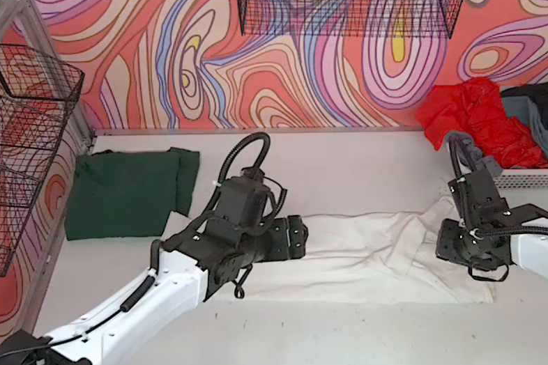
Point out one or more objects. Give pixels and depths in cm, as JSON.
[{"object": "red t-shirt", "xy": [475, 109], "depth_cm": 118.0}, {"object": "white plastic laundry basket", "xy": [533, 157], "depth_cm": 109.4}, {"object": "folded green t-shirt", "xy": [104, 200], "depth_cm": 108.7}]
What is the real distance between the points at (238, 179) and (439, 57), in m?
0.657
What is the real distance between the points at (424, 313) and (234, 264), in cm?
45.2
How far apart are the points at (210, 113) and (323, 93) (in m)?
0.278
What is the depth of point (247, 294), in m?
0.952
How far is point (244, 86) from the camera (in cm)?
119.7
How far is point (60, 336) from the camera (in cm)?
46.1
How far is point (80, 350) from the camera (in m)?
0.456
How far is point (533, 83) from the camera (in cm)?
120.5
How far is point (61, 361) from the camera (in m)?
0.449
